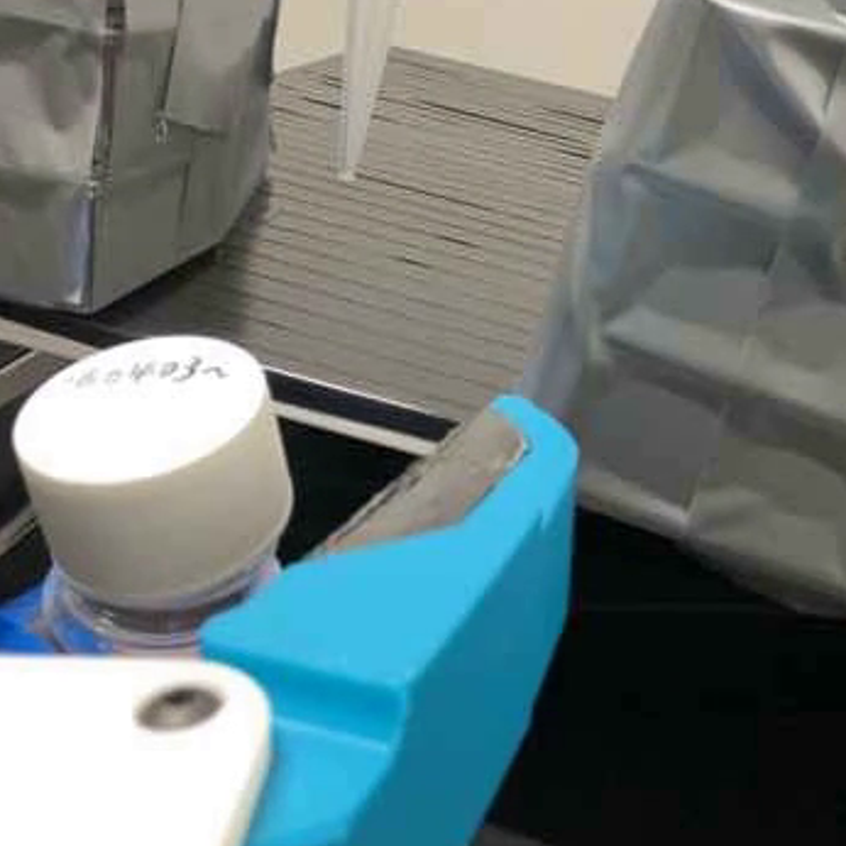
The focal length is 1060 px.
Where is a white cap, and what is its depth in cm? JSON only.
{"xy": [150, 453], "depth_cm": 16.5}
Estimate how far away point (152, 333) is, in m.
0.277
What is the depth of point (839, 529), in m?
0.224
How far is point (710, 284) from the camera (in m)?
0.211
